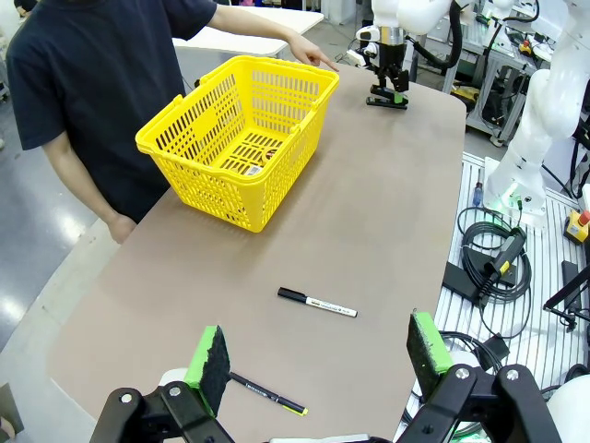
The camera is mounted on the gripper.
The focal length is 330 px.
| the point at [449, 82] depth beyond the point at [544, 77] (cm) | 148 |
| depth of the point at [28, 175] (cm) | 205 |
| farther from viewpoint the point at [501, 89] vs the point at [82, 274] | point at [501, 89] |
